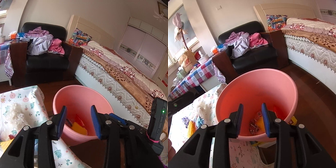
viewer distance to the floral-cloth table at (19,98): 8.1 inches
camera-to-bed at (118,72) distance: 35.7 inches
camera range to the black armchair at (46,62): 32.2 inches
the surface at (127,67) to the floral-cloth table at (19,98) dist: 46.4 inches
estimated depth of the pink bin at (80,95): 14.3 inches
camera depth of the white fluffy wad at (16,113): 5.4 inches
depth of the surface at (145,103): 23.4 inches
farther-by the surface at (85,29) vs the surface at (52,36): 18.9 inches
